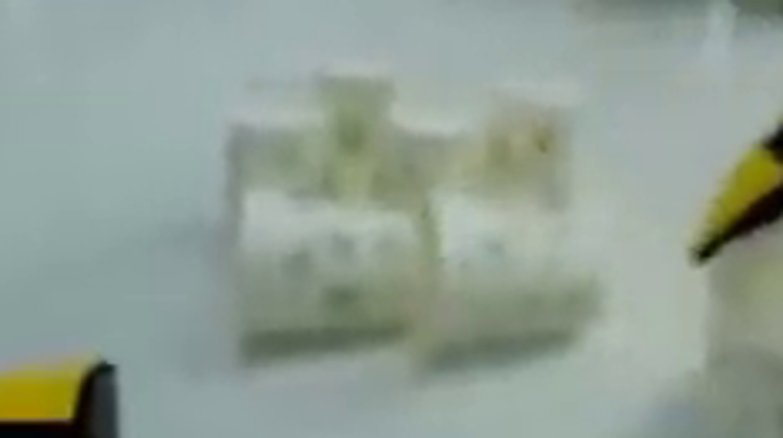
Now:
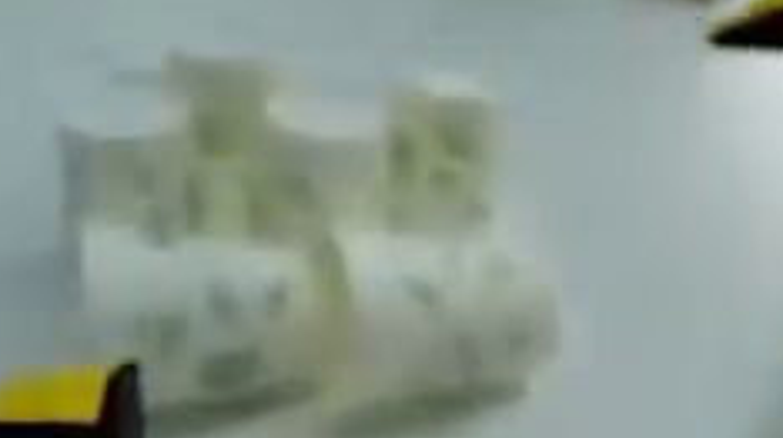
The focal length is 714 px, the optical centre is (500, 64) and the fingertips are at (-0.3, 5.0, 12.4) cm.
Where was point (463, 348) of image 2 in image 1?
[527, 302]
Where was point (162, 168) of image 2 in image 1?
[305, 152]
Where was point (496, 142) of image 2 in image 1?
[576, 139]
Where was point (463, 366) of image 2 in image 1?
[525, 316]
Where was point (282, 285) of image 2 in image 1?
[390, 239]
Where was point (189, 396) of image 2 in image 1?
[308, 323]
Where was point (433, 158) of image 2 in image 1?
[522, 152]
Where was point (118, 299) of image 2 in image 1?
[268, 238]
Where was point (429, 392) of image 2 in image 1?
[497, 335]
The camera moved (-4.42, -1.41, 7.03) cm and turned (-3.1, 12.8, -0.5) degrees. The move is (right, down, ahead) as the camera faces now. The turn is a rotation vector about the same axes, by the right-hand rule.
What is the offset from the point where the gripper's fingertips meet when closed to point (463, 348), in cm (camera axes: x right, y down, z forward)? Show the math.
Match in image 1: (527, 302)
Lens distortion: noticeable, but triangulation still works here
Without the rotation = (527, 302) rotated by (3.1, -12.8, 0.5) degrees = (365, 263)
Parallax in x = 365 - 463 = -98 px
Pixels from centre = 365 - 500 = -135 px
Depth = (focal length × move right - pixels from centre × move ahead) / parallax = (714 × (-4.42) - (-135) × 7.03) / (-98) = (-3155.88 - (-949.05)) / (-98) = -2206.83 / (-98) = 22.5 cm
Right of the camera ≈ -1.3 cm
Down from the camera ≈ 9.5 cm
Offset = (right, down, depth) - fingertips = (-1.3, 9.5, 22.5) - (-0.3, 5.0, 12.4) = (-1.0, 4.5, 10.1) cm
Would the fingertips close on that exact spot? no
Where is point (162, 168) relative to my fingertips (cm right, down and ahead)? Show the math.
Match in image 1: (305, 152)
Lens distortion: too large to triangulate
Depth by eye ≈ 24.1 cm
Right of the camera ≈ -12.5 cm
Down from the camera ≈ 3.9 cm
Offset = (right, down, depth) - fingertips = (-12.5, 3.9, 24.1) - (-0.3, 5.0, 12.4) = (-12.2, -1.1, 11.7) cm
Would the fingertips close on that exact spot? no
